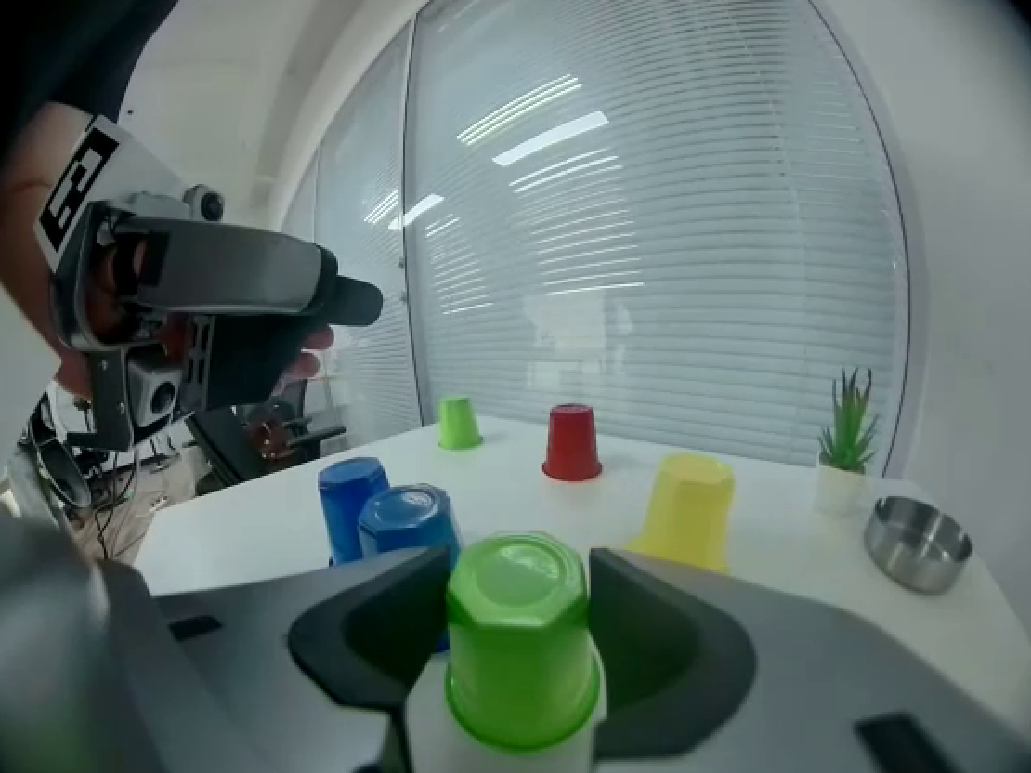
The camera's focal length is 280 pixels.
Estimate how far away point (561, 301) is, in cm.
50.8
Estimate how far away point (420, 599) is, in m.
0.073
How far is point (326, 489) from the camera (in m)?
0.158
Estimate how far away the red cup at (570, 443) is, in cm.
31.4
